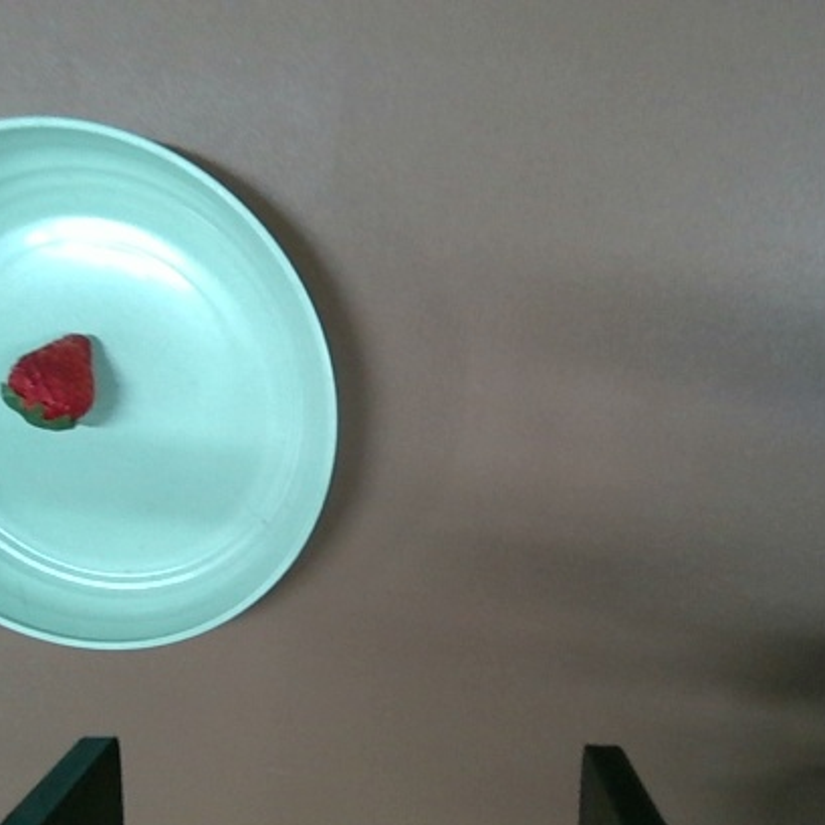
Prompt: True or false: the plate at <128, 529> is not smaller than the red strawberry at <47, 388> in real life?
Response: True

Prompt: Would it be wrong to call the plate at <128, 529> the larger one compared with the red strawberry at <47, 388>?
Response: No

